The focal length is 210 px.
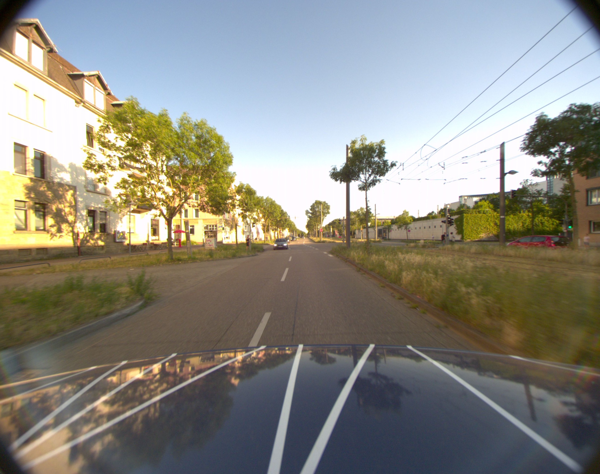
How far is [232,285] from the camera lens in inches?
294

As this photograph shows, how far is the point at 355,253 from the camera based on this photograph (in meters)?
13.1

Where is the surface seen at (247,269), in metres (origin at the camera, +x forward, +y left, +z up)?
(11.21, 2.86, -1.58)

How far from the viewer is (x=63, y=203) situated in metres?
14.7

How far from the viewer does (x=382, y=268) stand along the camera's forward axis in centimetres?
768

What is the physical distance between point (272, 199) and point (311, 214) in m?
18.0

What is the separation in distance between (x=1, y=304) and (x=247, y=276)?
21.0ft

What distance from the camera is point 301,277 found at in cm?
852

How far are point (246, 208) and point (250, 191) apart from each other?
203 cm

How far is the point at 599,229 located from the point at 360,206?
38132mm

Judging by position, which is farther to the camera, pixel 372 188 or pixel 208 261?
pixel 208 261

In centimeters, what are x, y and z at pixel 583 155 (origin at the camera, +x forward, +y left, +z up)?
(1148, -1540, 459)

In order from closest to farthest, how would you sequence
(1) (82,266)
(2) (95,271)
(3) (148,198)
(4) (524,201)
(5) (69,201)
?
1. (2) (95,271)
2. (1) (82,266)
3. (3) (148,198)
4. (5) (69,201)
5. (4) (524,201)

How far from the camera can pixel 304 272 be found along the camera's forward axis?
923cm

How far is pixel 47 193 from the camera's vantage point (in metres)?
13.8

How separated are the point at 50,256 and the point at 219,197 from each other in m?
12.2

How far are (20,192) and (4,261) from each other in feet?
13.3

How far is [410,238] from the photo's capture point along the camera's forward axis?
55291mm

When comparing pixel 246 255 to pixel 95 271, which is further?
pixel 246 255

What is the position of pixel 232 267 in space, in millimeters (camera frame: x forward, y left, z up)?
(11978, 3913, -1583)

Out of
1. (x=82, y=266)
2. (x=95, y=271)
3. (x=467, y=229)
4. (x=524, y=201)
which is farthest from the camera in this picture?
(x=467, y=229)

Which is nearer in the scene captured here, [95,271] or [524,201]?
[95,271]

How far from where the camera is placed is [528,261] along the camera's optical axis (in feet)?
34.8
